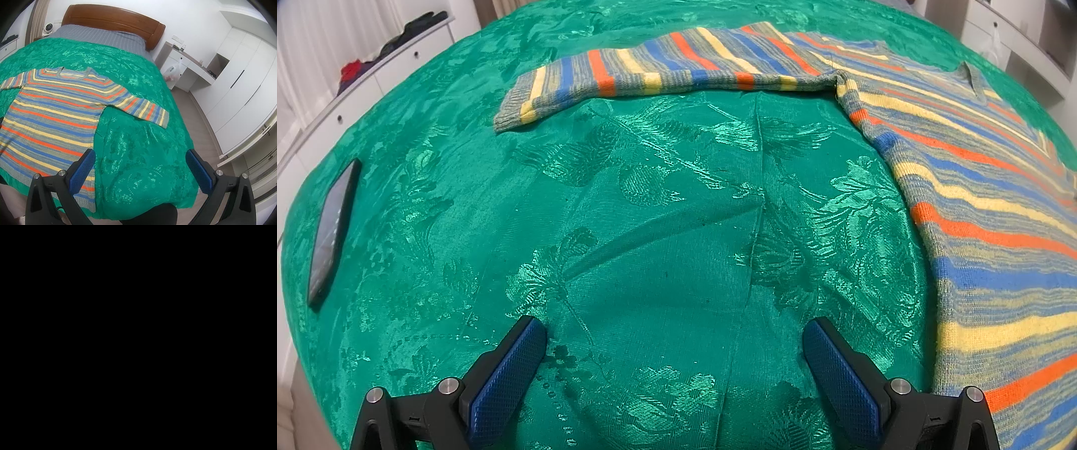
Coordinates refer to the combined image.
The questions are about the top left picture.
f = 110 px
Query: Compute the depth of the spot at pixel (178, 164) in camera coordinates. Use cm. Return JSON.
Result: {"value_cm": 30.8}
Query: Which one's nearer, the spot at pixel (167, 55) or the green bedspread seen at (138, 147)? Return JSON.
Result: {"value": "green bedspread seen at (138, 147)"}
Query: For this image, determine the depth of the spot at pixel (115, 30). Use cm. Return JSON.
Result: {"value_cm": 118.9}
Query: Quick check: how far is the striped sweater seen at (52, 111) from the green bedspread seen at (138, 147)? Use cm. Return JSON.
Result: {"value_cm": 29.1}
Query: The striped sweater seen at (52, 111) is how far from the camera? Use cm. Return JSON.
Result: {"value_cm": 24.1}
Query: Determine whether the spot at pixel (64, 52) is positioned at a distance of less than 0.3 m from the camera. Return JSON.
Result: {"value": false}
